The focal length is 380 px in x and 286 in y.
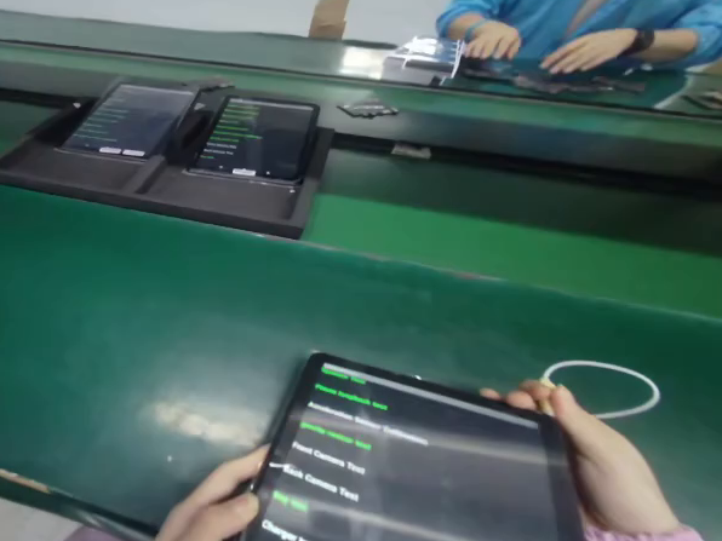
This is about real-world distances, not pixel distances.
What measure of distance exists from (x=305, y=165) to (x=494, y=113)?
1.494 feet

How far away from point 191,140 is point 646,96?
3.173 feet

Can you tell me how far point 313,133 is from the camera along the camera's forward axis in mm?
581

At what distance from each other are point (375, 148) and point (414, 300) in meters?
0.368

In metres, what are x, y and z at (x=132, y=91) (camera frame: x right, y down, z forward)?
(-0.364, -0.404, 0.536)

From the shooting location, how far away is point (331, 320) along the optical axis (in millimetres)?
391

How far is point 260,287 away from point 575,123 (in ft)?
2.367

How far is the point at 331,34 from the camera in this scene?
50.24 inches

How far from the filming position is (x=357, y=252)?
0.449 m

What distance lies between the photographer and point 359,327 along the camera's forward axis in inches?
15.60

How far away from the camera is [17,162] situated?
1.214ft

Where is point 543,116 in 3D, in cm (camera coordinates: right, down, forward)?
(29.8, -36.6, 83.5)

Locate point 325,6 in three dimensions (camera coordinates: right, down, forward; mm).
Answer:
(-99, -1114, 1201)

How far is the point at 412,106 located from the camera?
0.797m

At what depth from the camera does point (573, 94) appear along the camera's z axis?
3.153 feet

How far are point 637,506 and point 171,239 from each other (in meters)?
0.411

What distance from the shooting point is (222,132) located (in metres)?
0.524

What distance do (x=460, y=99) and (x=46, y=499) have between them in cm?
99.7
